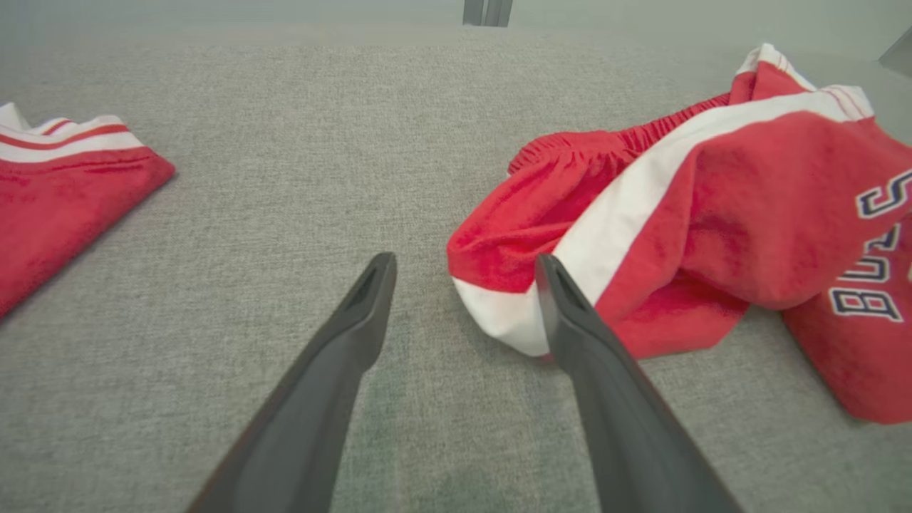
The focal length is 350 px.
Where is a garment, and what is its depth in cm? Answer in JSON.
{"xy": [704, 212], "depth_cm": 11.4}
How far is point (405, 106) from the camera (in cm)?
20.5
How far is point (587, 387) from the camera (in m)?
0.072
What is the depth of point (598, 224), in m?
0.113
